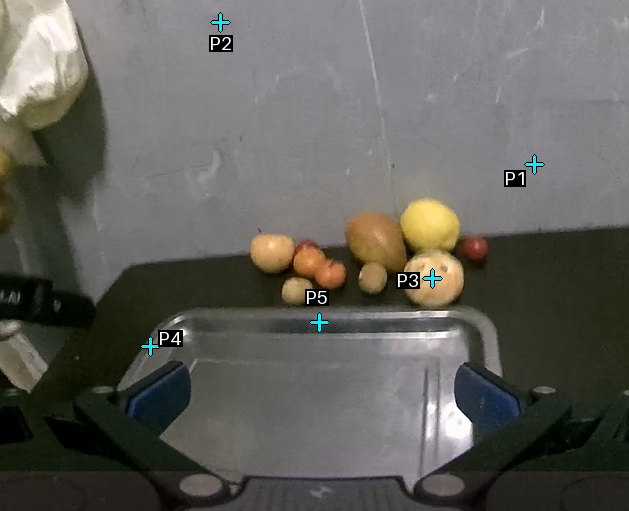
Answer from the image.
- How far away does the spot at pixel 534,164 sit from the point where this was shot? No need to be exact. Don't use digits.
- Thirty-seven centimetres.
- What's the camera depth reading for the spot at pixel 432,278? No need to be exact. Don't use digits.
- Thirty-two centimetres.
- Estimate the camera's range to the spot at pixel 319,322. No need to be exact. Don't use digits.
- Thirty-five centimetres.
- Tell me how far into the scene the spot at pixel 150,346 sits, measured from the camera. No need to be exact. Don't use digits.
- Thirty-five centimetres.
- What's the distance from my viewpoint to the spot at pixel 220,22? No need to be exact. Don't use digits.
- Thirty-seven centimetres.
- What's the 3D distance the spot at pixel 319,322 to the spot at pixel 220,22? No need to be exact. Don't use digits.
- Thirty-two centimetres.
